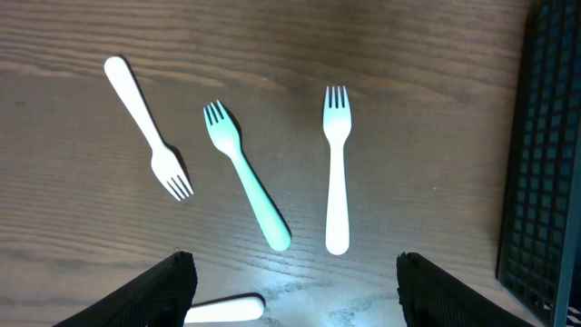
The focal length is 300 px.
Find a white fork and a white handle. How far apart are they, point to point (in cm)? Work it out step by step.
White fork: at (166, 167), depth ~ 28.7 cm
White handle: at (118, 72), depth ~ 29.4 cm
Difference across the image ~ 10.9 cm
Depth difference = 29.4 - 28.7 = 0.7 cm
Total distance = sqrt(difference across the image**2 + depth difference**2) = sqrt(10.9**2 + 0.7**2) = 10.9 cm
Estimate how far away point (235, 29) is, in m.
0.290
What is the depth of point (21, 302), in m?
0.306
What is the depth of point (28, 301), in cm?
30.6
